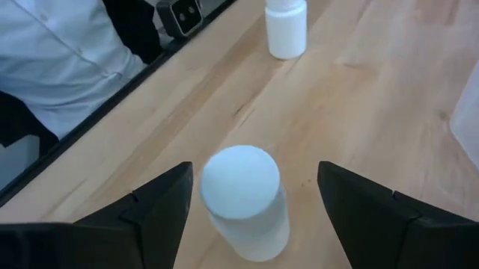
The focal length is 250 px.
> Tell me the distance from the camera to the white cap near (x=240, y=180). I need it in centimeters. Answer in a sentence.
The distance between the lens and the white cap near (x=240, y=180) is 10.4 cm.
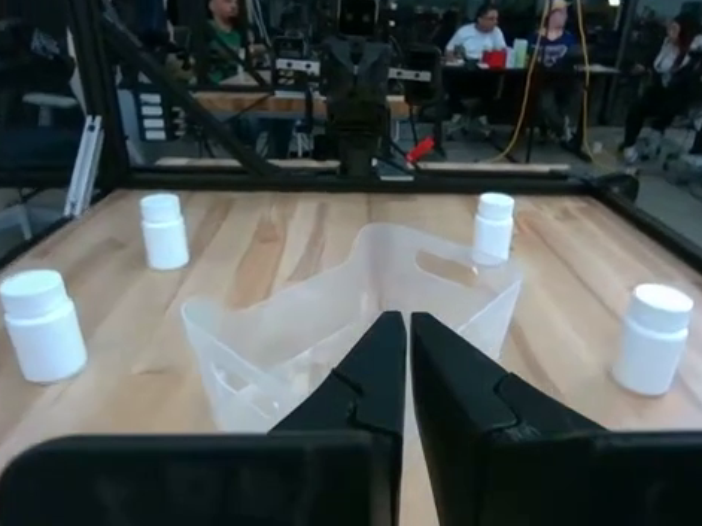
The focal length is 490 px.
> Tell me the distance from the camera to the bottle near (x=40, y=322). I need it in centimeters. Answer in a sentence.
The distance between the lens and the bottle near (x=40, y=322) is 32.3 cm.
